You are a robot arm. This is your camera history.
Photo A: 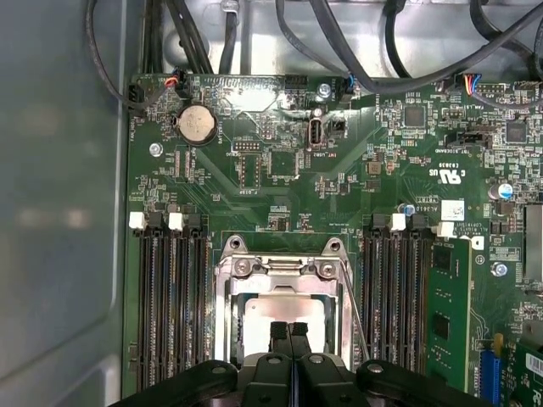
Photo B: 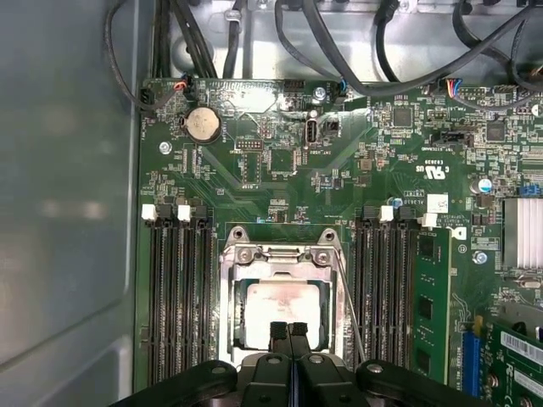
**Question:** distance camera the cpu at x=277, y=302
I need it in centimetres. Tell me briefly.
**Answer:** Depth: 19.7 centimetres.

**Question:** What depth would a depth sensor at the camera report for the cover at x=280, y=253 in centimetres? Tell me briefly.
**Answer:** Around 20.0 centimetres.

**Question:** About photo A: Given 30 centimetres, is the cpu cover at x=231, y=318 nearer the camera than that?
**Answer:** Yes

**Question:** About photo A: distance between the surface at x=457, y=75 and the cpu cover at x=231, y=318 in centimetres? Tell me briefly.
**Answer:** Approximately 18.0 centimetres.

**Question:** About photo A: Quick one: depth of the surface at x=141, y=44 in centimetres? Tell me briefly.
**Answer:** That's 20.5 centimetres.

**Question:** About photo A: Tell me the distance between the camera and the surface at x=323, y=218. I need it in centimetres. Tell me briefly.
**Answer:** I'd estimate 18.9 centimetres.

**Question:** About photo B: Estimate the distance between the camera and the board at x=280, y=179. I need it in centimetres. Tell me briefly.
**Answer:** Roughly 20.7 centimetres from the viewpoint.

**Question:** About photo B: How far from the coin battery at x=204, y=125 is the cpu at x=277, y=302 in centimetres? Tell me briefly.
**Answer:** Just about 11.3 centimetres.

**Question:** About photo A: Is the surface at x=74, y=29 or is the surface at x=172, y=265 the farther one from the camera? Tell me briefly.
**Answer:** The surface at x=172, y=265, by depth.

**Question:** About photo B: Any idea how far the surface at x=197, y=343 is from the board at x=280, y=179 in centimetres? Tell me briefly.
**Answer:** About 11.2 centimetres.

